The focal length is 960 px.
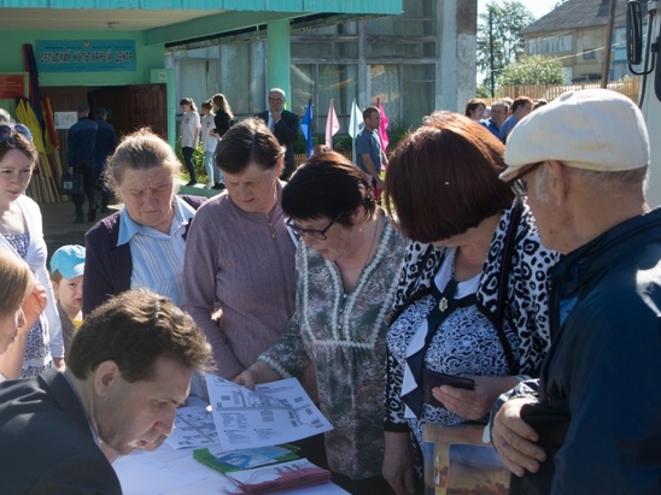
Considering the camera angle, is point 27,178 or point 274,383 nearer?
point 274,383

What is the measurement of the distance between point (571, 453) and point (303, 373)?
1890 mm

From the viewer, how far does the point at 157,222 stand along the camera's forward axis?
3672 mm

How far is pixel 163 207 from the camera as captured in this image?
363 cm

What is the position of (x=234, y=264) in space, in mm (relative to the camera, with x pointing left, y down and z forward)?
(343, 60, 3434)

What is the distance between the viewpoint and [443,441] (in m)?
2.33

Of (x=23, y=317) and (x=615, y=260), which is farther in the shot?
(x=23, y=317)

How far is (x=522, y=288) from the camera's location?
238cm

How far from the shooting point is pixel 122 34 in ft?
59.7

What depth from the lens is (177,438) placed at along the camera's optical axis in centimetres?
317

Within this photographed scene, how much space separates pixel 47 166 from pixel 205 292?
15.0m

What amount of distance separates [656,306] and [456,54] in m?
28.9

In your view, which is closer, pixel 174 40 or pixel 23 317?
pixel 23 317

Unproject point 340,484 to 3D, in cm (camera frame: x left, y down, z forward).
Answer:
(-3, 74, 302)

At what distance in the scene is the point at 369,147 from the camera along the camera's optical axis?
13.8 m

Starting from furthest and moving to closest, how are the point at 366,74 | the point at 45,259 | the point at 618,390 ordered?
1. the point at 366,74
2. the point at 45,259
3. the point at 618,390

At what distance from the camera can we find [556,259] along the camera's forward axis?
92.3 inches

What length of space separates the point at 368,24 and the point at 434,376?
90.4 ft

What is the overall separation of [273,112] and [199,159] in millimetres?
9863

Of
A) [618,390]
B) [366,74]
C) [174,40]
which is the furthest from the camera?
[366,74]

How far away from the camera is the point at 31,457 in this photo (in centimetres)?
165

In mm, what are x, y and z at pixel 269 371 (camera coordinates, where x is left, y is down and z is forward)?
(207, 423, 3271)

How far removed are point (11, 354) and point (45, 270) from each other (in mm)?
1212
